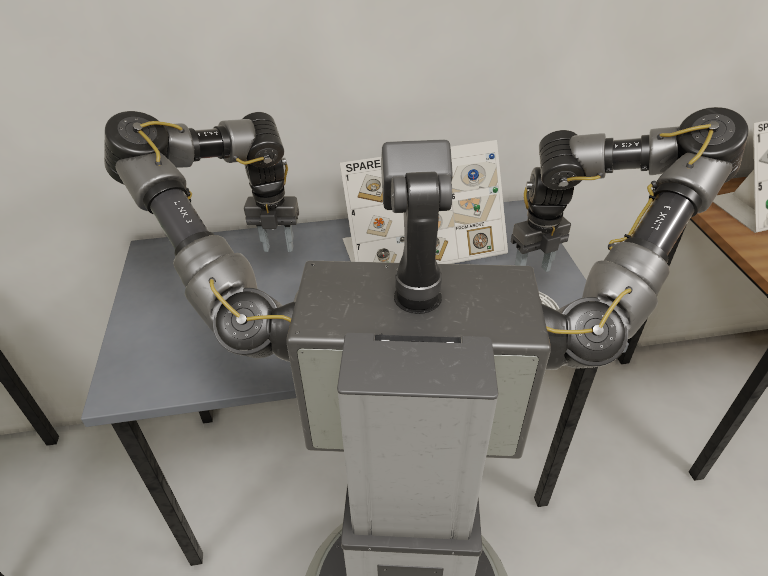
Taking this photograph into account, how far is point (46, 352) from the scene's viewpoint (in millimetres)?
1857

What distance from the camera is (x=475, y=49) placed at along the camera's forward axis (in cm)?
143.4

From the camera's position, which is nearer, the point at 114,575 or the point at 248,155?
the point at 248,155

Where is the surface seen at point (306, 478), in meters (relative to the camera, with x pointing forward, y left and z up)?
(1.934, 0.264, -0.648)

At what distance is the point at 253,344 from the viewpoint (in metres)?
0.850

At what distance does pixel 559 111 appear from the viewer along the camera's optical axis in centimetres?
158.8

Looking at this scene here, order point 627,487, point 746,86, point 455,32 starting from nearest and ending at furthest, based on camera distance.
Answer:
point 455,32 → point 746,86 → point 627,487

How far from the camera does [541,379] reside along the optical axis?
2.580 feet

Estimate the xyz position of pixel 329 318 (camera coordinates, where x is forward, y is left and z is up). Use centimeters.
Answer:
(79.0, 7.6, -4.2)

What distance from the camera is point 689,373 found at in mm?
2255

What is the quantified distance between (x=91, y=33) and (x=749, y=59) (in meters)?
1.699

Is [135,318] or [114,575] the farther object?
[114,575]

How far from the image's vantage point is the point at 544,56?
58.11 inches

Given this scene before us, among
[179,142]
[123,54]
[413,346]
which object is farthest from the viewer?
[123,54]

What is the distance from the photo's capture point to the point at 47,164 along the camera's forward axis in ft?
4.749

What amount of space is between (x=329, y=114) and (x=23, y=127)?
74.2 centimetres

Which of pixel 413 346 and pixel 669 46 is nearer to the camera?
pixel 413 346

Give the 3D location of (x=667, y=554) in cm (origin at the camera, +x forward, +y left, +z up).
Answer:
(172.9, -86.3, -81.1)

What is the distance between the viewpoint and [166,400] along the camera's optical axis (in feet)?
3.923

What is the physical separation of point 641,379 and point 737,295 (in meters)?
0.509

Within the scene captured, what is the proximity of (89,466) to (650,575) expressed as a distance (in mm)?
1853

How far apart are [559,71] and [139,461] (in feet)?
4.739

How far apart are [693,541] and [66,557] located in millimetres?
1933
